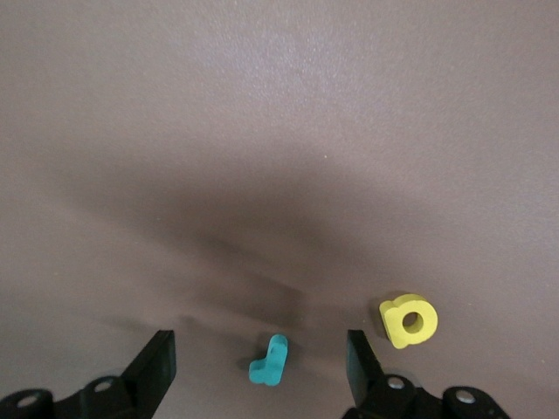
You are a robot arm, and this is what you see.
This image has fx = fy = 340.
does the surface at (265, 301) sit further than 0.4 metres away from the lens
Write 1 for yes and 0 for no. 0
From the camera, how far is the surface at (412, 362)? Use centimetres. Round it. 18 centimetres.
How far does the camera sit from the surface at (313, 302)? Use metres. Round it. 0.17 metres.
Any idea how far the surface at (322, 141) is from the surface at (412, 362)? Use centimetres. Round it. 13 centimetres.
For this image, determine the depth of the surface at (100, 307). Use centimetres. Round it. 17 centimetres.
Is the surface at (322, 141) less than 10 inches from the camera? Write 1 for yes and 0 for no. 1
